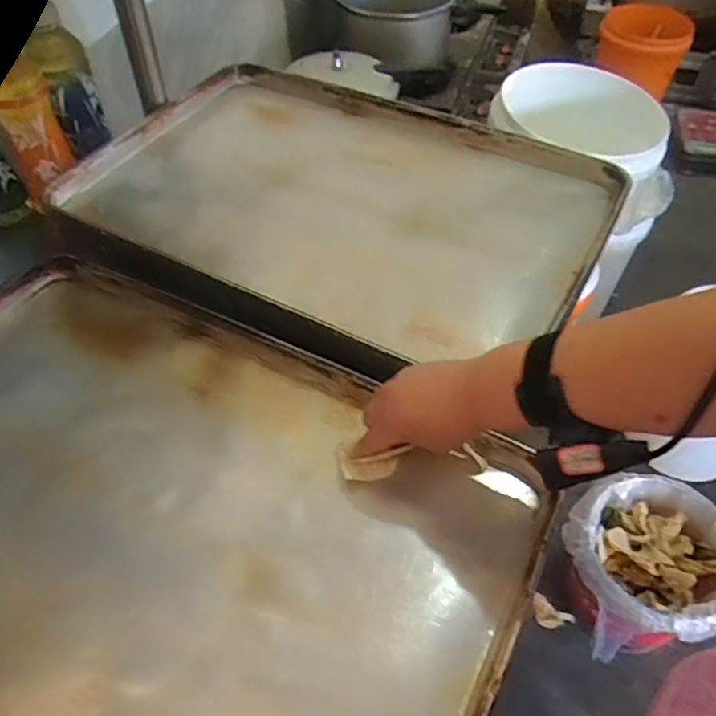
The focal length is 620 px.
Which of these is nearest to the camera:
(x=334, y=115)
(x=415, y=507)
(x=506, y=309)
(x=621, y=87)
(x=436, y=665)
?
(x=436, y=665)

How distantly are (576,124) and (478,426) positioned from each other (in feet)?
3.405

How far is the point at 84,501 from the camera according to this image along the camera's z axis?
53.8 centimetres

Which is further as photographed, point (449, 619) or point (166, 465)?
point (166, 465)

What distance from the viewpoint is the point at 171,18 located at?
1.305 meters

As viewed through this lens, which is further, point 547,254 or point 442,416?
point 547,254

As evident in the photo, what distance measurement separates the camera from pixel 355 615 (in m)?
0.470

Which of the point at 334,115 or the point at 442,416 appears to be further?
the point at 334,115

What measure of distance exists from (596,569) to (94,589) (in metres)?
0.853

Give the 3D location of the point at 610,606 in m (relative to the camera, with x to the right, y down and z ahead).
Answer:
(0.422, 0.415, 1.030)

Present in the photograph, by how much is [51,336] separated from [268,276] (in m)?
0.235

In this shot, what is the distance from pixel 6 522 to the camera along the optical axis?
523 mm

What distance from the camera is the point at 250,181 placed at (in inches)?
30.22

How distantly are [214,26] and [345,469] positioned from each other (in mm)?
1271

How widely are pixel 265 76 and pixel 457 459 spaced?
2.209 ft

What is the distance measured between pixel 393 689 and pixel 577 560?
2.456 ft

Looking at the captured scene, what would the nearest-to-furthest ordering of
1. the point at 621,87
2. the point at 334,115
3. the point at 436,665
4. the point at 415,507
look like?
1. the point at 436,665
2. the point at 415,507
3. the point at 334,115
4. the point at 621,87

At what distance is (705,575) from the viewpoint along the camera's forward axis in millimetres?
1088

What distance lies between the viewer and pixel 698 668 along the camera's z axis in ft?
1.964

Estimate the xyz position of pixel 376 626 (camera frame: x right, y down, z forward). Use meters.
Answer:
(0.014, 0.202, 0.464)

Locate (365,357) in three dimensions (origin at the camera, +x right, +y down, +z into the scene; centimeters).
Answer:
(0.7, 0.0, 56.5)

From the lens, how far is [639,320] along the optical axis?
0.381 meters

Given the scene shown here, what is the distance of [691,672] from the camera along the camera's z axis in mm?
606
